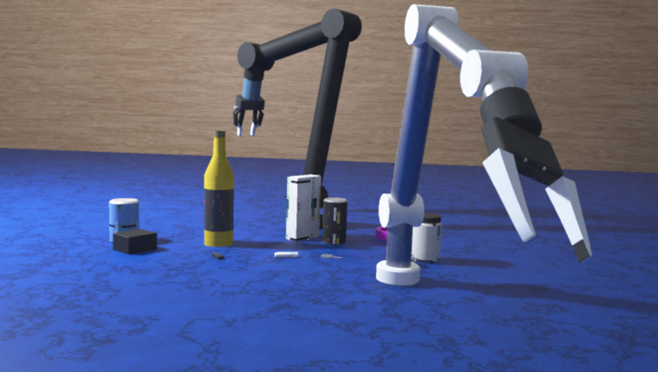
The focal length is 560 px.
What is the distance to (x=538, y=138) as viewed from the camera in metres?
0.768

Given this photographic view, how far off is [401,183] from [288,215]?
1.657ft

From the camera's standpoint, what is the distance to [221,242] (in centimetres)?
145.4

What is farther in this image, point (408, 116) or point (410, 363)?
point (408, 116)

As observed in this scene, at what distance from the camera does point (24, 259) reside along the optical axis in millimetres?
1277

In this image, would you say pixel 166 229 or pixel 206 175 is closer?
pixel 206 175

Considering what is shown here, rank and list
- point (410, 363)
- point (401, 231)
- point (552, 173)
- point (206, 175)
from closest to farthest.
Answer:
1. point (552, 173)
2. point (410, 363)
3. point (401, 231)
4. point (206, 175)

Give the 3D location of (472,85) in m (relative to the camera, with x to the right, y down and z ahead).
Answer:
(0.217, -0.152, 0.843)

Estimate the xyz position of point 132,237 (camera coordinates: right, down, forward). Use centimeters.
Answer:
(-47.6, 12.5, 135.0)

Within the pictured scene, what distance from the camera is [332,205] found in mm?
1500

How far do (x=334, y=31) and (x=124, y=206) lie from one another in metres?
0.747

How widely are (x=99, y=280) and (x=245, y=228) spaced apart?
0.613m

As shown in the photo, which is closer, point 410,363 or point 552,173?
point 552,173

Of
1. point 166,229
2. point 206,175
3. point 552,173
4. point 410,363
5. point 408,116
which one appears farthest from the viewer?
point 166,229

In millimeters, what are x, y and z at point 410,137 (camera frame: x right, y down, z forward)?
(160, -95, 1089)

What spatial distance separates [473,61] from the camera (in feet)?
2.758

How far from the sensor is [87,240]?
4.850 feet

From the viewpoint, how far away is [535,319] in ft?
3.240

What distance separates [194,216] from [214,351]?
3.617 feet

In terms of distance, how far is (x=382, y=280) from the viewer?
3.847 ft

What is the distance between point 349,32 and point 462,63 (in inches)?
30.11

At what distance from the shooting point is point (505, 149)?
0.703 m

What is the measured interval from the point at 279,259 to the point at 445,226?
0.698 meters
